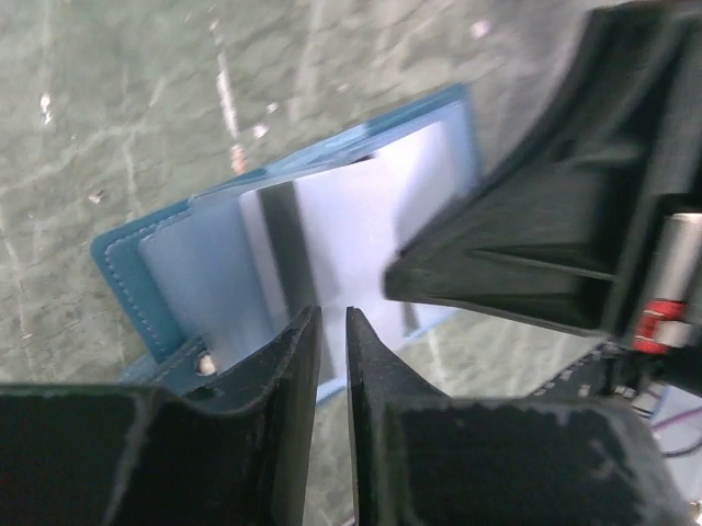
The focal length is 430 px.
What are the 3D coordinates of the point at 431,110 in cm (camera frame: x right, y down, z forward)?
(3.5, -6.6, 18.1)

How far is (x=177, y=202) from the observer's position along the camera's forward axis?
0.13 metres

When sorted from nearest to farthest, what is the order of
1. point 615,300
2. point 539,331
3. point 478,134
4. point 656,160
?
1. point 656,160
2. point 615,300
3. point 478,134
4. point 539,331

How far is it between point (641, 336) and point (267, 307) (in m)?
0.13

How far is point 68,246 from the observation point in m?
0.12

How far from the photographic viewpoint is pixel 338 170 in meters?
0.16

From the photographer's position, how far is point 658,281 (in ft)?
0.42

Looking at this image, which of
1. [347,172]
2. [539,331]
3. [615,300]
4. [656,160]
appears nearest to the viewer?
[656,160]

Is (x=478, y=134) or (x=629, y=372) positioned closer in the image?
(x=478, y=134)

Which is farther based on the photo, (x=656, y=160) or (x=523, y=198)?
(x=523, y=198)

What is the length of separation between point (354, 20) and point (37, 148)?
4.28 inches

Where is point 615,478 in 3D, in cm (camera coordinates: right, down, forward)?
(2.0, 1.6, 3.3)

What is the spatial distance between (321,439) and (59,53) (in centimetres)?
17.1

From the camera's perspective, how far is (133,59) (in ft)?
0.39

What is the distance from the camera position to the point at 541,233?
0.485 feet

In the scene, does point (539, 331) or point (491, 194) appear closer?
point (491, 194)

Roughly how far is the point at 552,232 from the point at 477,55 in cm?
9.2

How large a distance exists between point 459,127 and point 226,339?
13.4 centimetres

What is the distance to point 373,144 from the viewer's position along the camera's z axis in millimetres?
168

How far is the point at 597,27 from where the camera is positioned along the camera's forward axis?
13.4cm

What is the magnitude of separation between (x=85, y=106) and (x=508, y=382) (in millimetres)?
263

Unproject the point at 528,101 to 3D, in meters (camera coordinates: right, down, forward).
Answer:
(0.090, -0.083, 0.214)

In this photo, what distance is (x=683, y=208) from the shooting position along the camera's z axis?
0.12 meters
